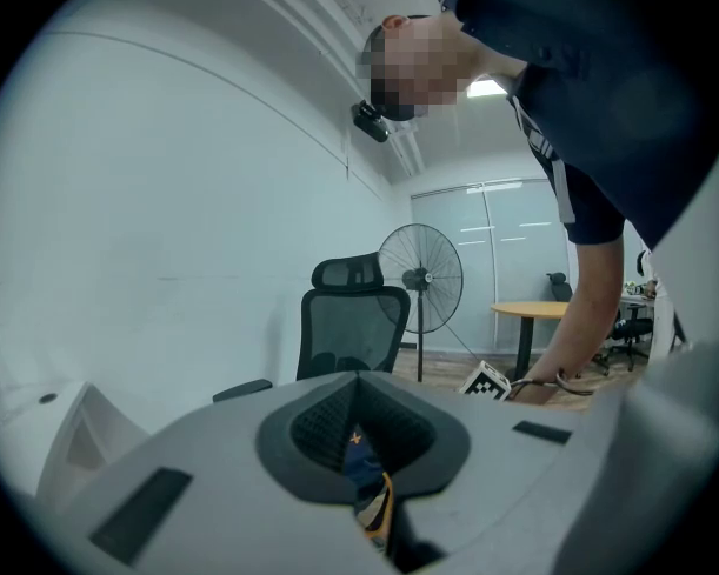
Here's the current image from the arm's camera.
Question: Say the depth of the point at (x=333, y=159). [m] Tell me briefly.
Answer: The distance between the lens and the point at (x=333, y=159) is 1.374 m.

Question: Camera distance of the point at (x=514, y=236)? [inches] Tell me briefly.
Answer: The range from the camera to the point at (x=514, y=236) is 79.1 in.

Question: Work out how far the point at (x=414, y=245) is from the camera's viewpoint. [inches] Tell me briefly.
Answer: The point at (x=414, y=245) is at a depth of 49.9 in.

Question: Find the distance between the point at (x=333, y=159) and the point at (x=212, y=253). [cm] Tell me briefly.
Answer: The point at (x=333, y=159) and the point at (x=212, y=253) are 132.8 cm apart.

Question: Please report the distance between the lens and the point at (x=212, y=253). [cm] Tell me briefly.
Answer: The point at (x=212, y=253) has a depth from the camera of 59.6 cm.

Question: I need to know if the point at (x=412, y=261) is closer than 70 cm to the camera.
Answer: No

